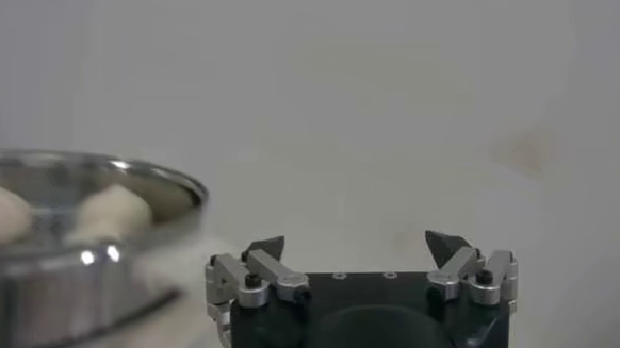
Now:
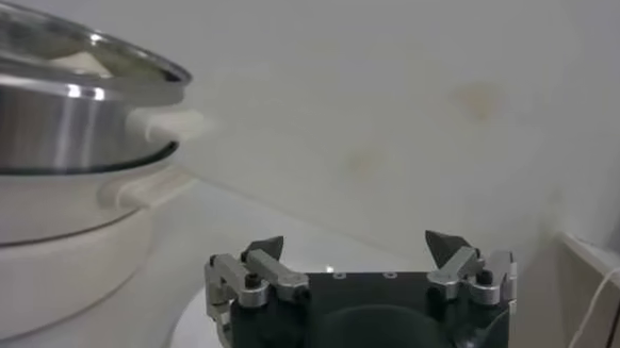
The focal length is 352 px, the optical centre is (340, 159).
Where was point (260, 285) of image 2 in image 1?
on the gripper
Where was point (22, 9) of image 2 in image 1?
[67, 155]
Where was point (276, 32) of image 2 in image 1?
[296, 115]
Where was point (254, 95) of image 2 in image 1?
[286, 179]
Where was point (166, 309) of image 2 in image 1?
out of view
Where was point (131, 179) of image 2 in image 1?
[152, 323]
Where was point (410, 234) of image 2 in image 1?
hidden
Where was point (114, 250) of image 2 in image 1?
out of view
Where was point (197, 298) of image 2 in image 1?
out of view
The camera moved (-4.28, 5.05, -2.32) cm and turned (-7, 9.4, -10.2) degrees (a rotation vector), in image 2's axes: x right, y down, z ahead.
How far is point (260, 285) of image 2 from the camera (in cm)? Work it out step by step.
Match in image 1: it moves with the camera, so can't triangulate
Estimated depth ≈ 14.8 cm
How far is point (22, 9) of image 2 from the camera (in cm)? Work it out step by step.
Match in image 1: (67, 155)
Lens distortion: small
Corrected for the turn = (67, 155) rotated by (7, -9.4, 10.2) degrees = (-36, 44)
Parallax in x = -36 - 22 = -58 px
Pixels from centre = -36 - 340 = -376 px
Depth = (focal length × move right - pixels from centre × move ahead) / parallax = (352 × (-4.28) - (-376) × (-2.32)) / (-58) = (-1506.56 - 872.32) / (-58) = -2378.88 / (-58) = 41.0 cm
